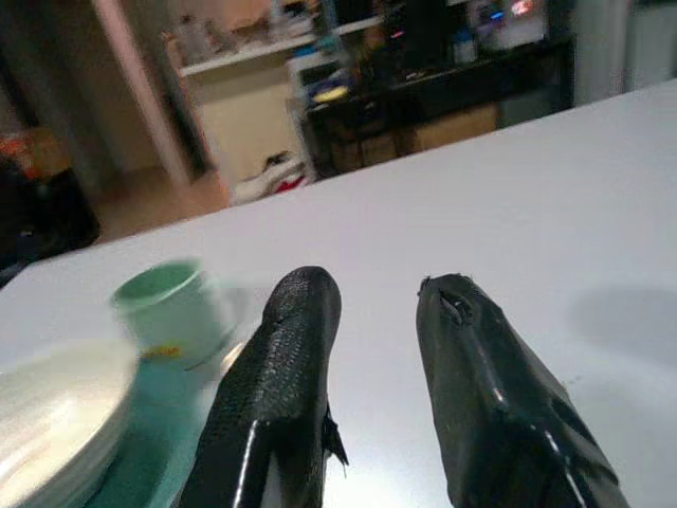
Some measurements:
When point x=115, y=474 and point x=568, y=316 are compared by distance to the camera, the closer is point x=115, y=474.
As for point x=245, y=304 and point x=117, y=490, the farther away is point x=245, y=304.
From the viewpoint of this photo, point x=219, y=215 is 31.4 inches away.
Point x=25, y=452 appears at a camera distance of 10.8 inches.
Looking through the camera, point x=220, y=357 is about 15.1 inches away.
Point x=568, y=316 lies at a distance from point x=245, y=304 of about 11.8 inches.
The straight-line distance between point x=220, y=357 and point x=115, y=474 is 4.8 inches.
